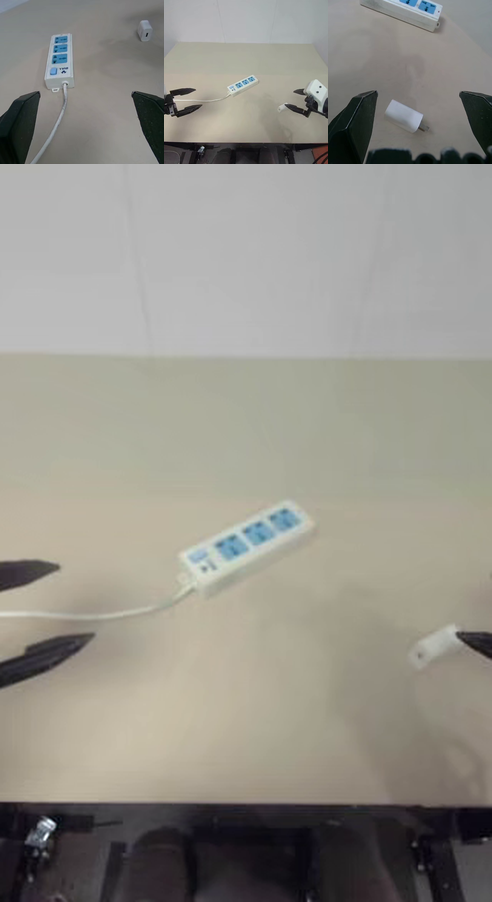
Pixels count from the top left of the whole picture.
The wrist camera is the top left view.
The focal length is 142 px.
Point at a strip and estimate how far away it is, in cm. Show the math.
Position in the image: (59, 61)
Opposite edges: (46, 63), (72, 62)
Apparent size = sqrt((72 - 46)^2 + (63 - 62)^2) = 26 px
Actual size ≈ 5.7 cm
Distance = focal length * actual size / apparent size = 142 * 5.7 / 26 = 31.1 cm
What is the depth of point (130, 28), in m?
0.44
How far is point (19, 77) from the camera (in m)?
0.34
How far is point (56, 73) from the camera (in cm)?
27.9
